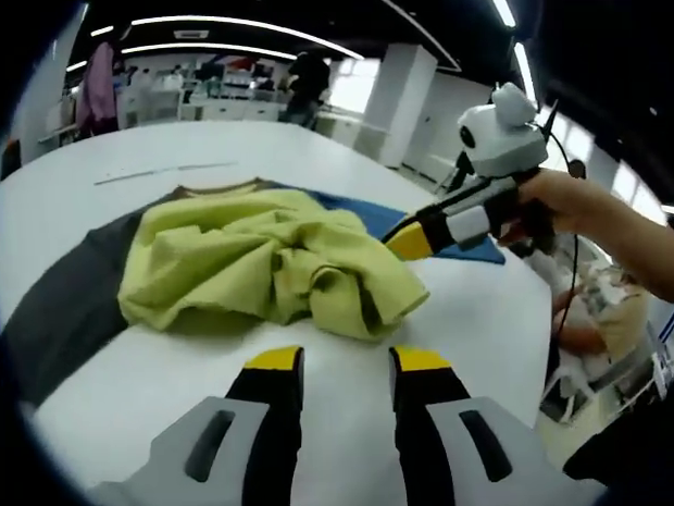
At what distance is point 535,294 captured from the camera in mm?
297

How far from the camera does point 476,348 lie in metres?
0.176

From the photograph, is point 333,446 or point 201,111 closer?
point 333,446

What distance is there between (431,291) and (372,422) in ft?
0.518

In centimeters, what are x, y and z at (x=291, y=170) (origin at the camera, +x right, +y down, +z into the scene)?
(-8.8, -16.0, 42.3)

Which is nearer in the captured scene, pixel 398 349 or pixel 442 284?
pixel 398 349

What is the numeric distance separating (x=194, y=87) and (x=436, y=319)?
5543 mm

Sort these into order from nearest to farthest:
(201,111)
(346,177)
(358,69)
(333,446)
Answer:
(333,446) < (346,177) < (201,111) < (358,69)

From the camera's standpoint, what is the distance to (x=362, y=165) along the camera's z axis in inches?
23.05

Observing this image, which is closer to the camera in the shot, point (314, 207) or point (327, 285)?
point (327, 285)

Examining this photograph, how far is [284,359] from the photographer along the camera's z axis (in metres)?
0.091

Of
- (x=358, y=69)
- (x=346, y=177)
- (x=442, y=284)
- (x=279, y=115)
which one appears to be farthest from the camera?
(x=358, y=69)

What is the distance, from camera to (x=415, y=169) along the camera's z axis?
4.451 m

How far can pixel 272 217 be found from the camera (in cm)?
18.2

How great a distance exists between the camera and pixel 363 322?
15.2 centimetres

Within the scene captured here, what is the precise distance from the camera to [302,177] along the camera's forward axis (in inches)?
15.87

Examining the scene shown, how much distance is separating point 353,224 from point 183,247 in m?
0.191

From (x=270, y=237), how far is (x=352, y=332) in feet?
0.289

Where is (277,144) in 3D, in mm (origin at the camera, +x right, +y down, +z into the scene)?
(-165, -298, 571)

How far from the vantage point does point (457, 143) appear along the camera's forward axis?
3.671 metres

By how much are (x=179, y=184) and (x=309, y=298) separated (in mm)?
287

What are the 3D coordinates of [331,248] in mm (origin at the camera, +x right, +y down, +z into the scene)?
(-4, -3, 164)

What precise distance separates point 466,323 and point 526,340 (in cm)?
10.6
